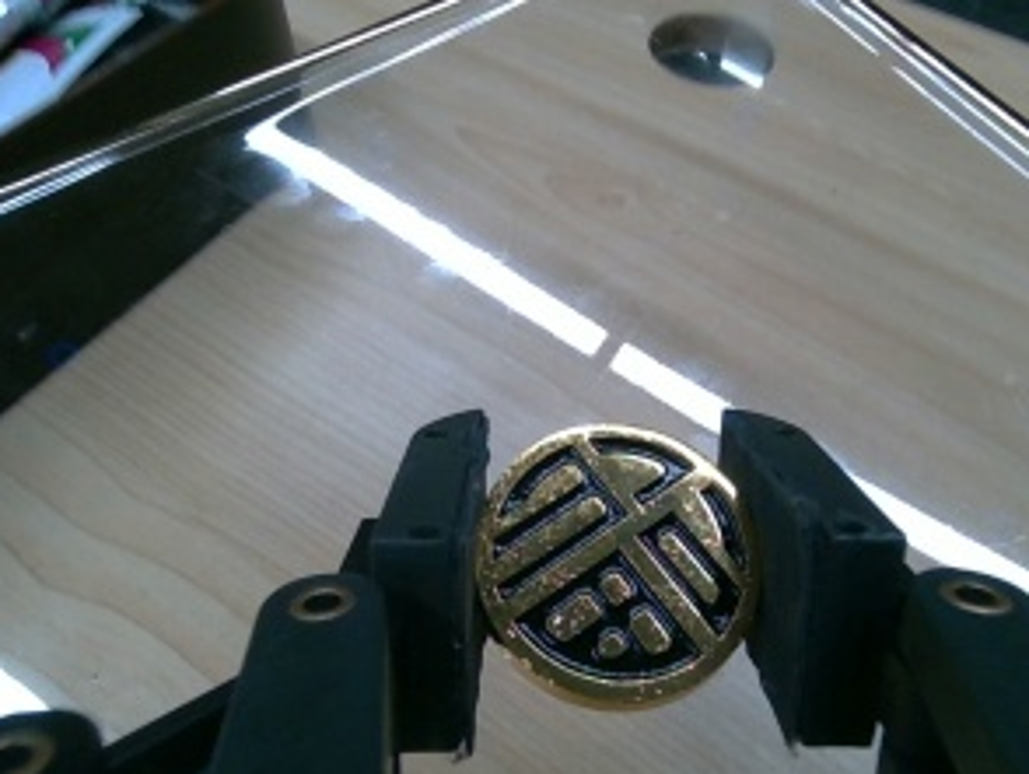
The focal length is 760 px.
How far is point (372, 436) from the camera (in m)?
0.203
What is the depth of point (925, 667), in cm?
6.5
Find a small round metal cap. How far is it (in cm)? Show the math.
Pixel: (712, 50)
Endpoints: (648, 44), (770, 55)
Size in the image = sqrt((770 - 648)**2 + (55 - 44)**2) = 122 px
Physical size ~ 4.9 cm
Depth = focal length * physical size / size in the image = 760 * 4.9 / 122 = 30.5 cm
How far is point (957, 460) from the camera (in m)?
0.206
